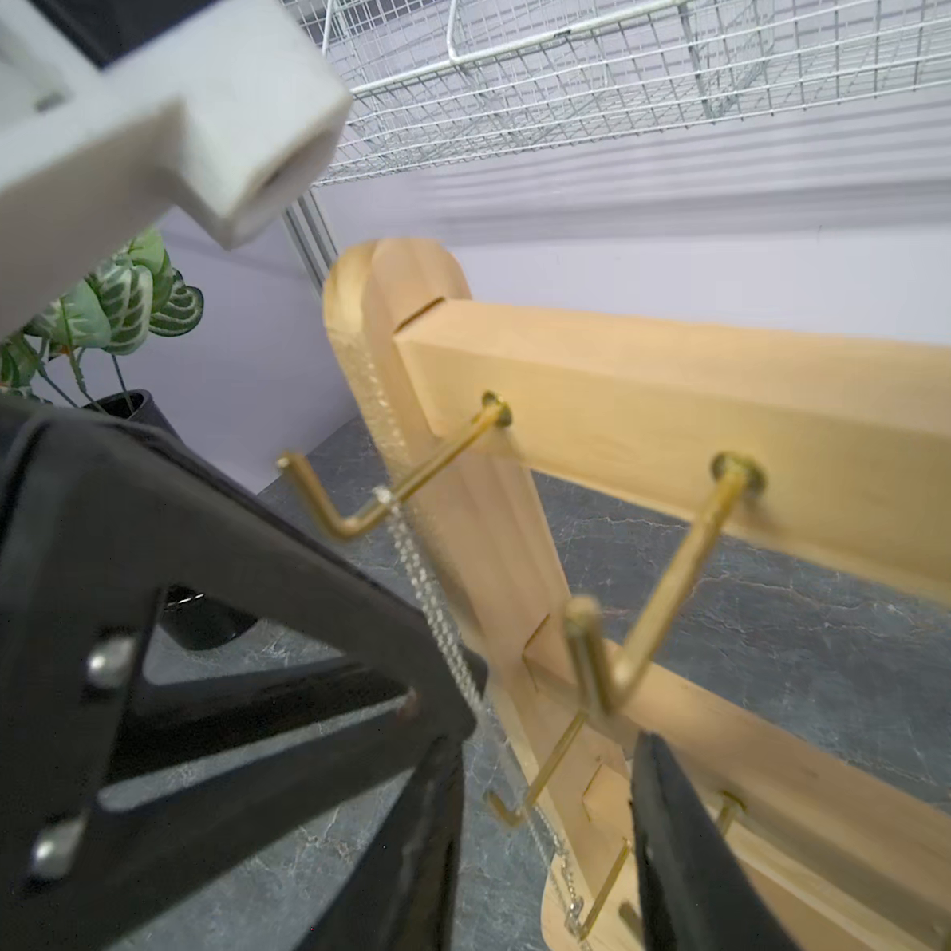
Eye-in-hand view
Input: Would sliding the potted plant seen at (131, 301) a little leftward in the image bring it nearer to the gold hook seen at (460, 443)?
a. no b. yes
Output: a. no
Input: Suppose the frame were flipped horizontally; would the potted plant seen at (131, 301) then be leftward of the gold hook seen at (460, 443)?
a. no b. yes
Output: a. no
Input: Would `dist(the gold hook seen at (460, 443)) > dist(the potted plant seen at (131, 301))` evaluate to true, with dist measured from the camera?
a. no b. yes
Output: a. no
